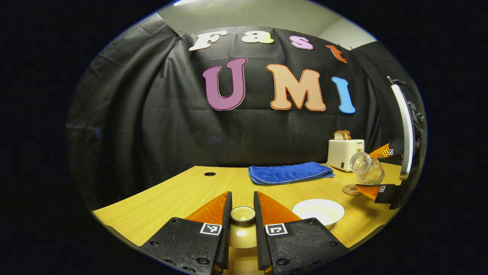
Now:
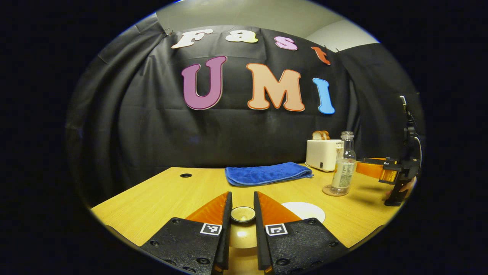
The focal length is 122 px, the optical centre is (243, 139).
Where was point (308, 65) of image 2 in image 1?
[326, 64]
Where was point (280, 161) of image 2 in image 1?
[302, 161]
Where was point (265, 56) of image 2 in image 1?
[283, 56]
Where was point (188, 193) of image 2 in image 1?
[213, 191]
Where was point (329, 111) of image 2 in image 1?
[350, 111]
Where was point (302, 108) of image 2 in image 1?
[323, 108]
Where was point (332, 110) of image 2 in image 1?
[353, 110]
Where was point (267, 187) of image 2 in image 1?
[290, 186]
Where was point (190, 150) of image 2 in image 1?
[214, 150]
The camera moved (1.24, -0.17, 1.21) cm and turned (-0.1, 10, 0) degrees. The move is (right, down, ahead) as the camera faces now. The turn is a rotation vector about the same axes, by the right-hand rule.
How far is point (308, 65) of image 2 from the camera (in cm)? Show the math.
Same point in image 1: (326, 64)
Lens distortion: too large to triangulate
Estimated depth ≈ 59.5 cm
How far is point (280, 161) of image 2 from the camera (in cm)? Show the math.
Same point in image 1: (302, 161)
Lens distortion: too large to triangulate
Estimated depth ≈ 64.7 cm
